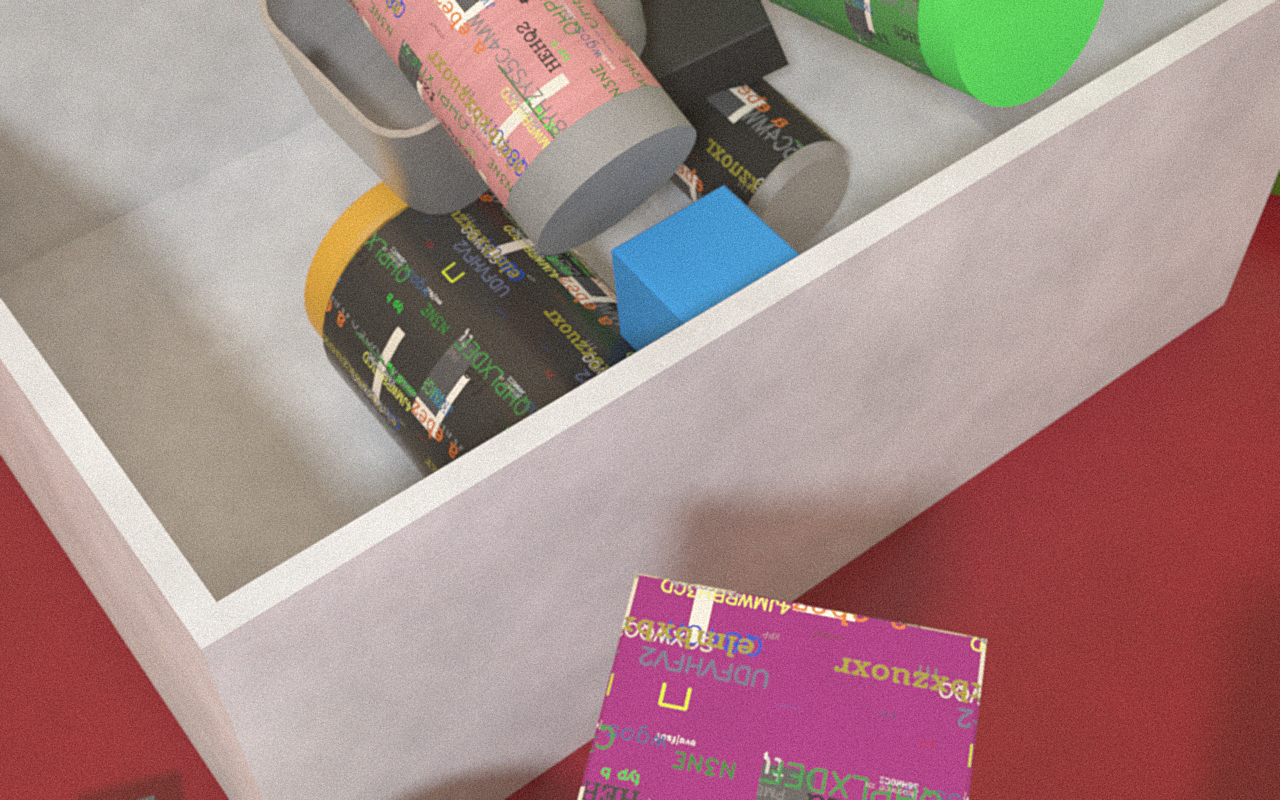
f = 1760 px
Comparing how far pixel x=853, y=141 and pixel x=921, y=370 are from the camera, the nearer is pixel x=921, y=370.
Out of pixel x=497, y=353 and pixel x=786, y=153, the one further from the camera is pixel x=786, y=153.
The depth of pixel x=460, y=723 is 19.4 inches.
From the camera, pixel x=1239, y=253 is more distant than pixel x=863, y=681 by 11.8 inches.
distance from pixel x=786, y=153 to pixel x=1239, y=253 is roughly 6.7 inches
Measured in 3D, the distance from pixel x=863, y=681 to pixel x=853, y=141 is 16.2 inches.
